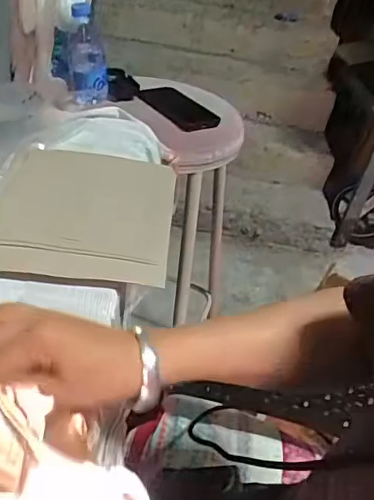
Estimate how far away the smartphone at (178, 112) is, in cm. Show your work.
Opposite edges: (142, 89), (207, 129)
Actual span across the line of sight ~ 13.7 cm
Span in the image = sqrt((207 - 142)**2 + (129 - 89)**2) = 76 px
Focal length ~ 510 px
Distance from the camera = focal length * actual span / span in the image = 510 * 13.7 / 76 = 91.9 cm
